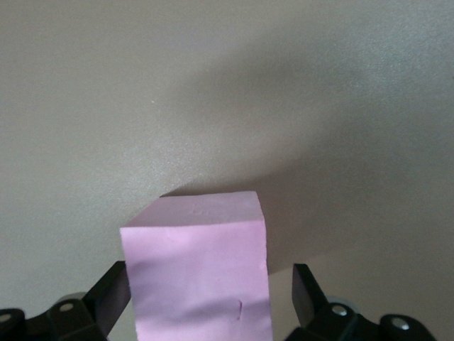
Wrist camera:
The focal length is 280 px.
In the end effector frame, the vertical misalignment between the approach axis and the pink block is 0.034 m up.
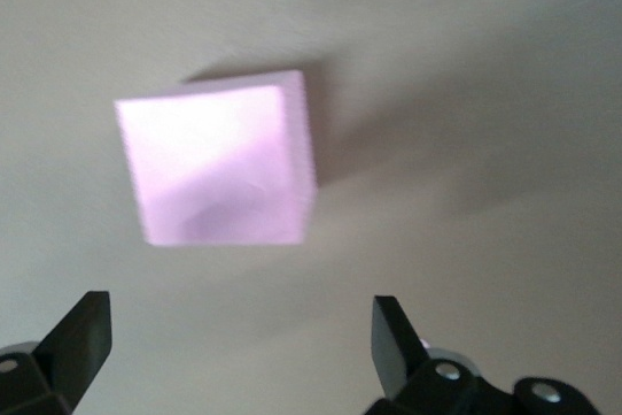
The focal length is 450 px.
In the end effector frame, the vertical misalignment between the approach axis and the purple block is 0.062 m up.
